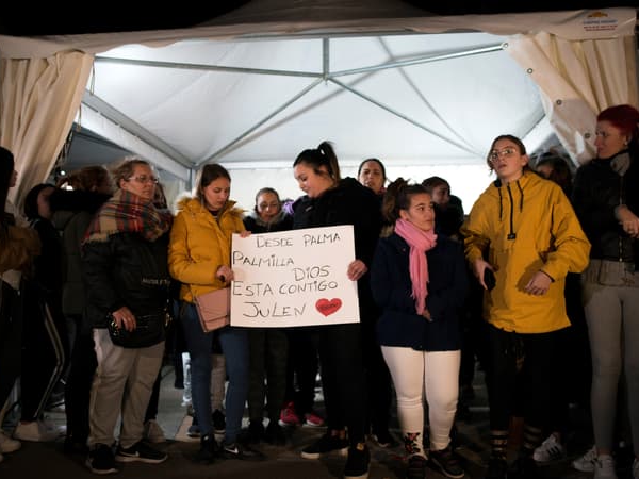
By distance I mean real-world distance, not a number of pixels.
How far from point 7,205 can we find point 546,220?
127 inches

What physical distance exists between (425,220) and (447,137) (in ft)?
16.1

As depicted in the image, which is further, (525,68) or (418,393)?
(525,68)

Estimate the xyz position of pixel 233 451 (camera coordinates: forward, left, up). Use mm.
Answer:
(3217, 498, -1233)

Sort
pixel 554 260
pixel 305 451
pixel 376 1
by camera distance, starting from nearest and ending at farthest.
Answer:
pixel 554 260, pixel 305 451, pixel 376 1

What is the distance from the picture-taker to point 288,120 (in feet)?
23.3

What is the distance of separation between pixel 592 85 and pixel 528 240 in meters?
1.30

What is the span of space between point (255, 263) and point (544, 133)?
4336 mm

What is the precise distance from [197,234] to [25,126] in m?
1.63

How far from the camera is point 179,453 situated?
3.35 m

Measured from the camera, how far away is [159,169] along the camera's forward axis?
24.0ft

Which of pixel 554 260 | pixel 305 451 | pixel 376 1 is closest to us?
pixel 554 260

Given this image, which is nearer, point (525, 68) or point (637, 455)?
point (637, 455)

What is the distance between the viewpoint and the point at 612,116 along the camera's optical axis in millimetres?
2970

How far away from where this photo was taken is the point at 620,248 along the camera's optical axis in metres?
2.85

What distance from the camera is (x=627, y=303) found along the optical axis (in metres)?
2.80

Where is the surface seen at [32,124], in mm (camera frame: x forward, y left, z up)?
(3726, 1941, 781)

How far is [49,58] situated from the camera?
12.3 ft

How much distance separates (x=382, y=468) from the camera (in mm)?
3076

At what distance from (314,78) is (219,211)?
331 centimetres

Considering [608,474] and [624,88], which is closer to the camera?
[608,474]

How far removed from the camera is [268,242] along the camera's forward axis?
3.13 meters

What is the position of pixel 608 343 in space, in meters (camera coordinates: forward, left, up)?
(2.82, -1.46, -0.52)
